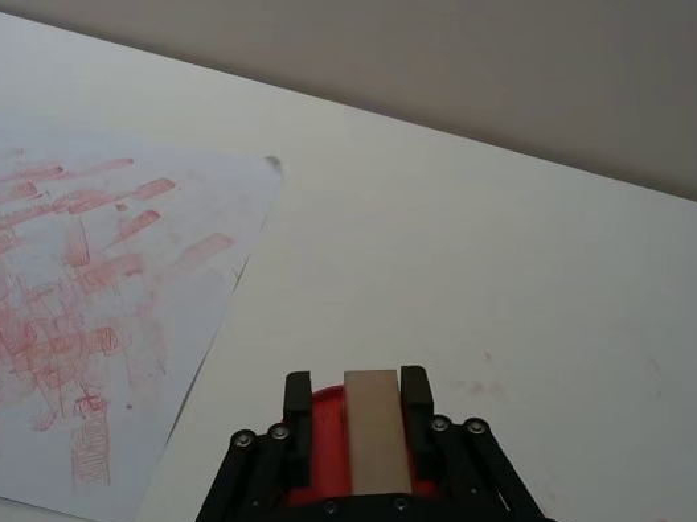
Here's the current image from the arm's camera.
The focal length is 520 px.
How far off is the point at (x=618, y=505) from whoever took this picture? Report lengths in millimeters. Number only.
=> 197
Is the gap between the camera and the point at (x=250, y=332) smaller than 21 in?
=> Yes
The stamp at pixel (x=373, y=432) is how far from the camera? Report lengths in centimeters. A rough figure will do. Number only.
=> 15
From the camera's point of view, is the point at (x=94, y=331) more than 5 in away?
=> Yes
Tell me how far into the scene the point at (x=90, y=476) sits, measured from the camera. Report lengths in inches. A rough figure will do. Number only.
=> 7
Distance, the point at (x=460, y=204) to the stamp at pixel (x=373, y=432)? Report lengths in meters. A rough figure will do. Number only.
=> 0.19
